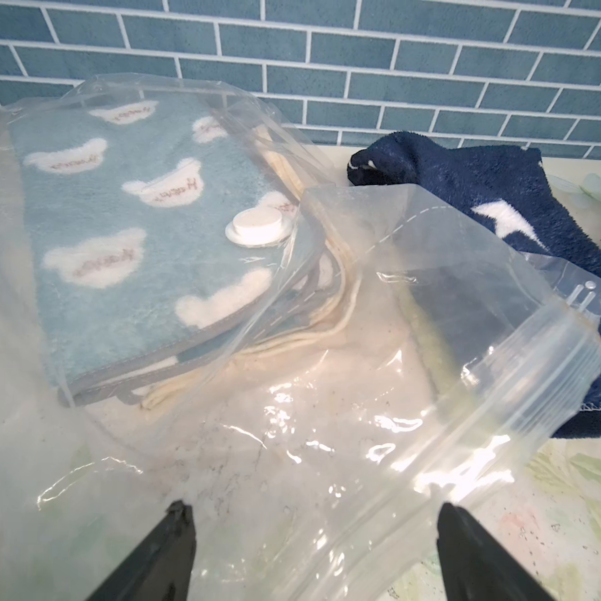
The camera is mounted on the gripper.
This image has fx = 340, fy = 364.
The round white valve cap sits 23 cm from the gripper's fingertips.
The navy blanket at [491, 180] sits 42 cm from the gripper's fingertips.
